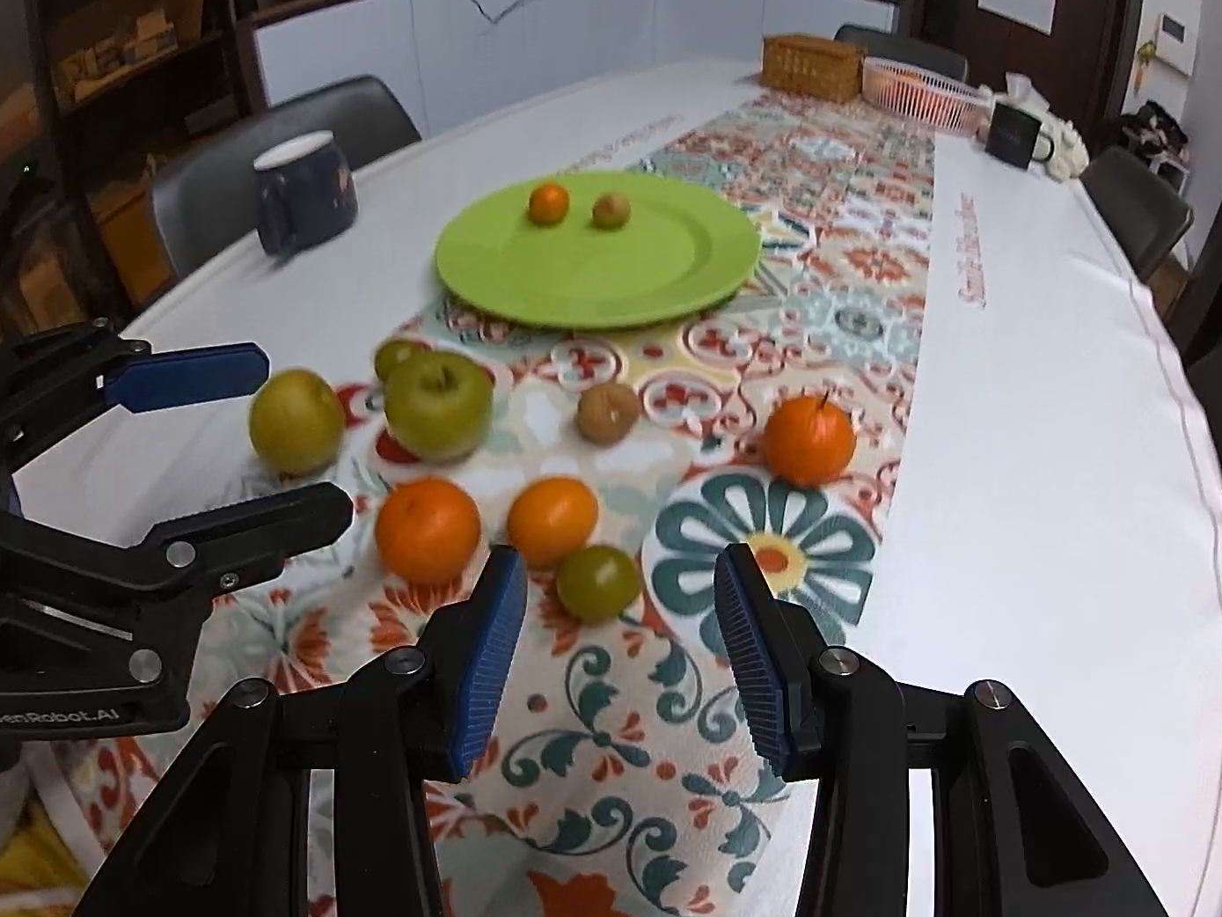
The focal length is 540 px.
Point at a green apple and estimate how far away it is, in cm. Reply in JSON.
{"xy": [439, 406], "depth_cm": 21.4}
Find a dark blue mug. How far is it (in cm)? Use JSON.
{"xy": [303, 192], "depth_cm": 36.5}
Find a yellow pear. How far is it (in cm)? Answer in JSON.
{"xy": [296, 421], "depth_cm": 20.9}
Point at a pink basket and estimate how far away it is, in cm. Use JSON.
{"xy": [921, 95], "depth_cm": 68.4}
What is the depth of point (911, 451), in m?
0.24
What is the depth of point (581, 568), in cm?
18.0
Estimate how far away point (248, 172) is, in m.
0.46
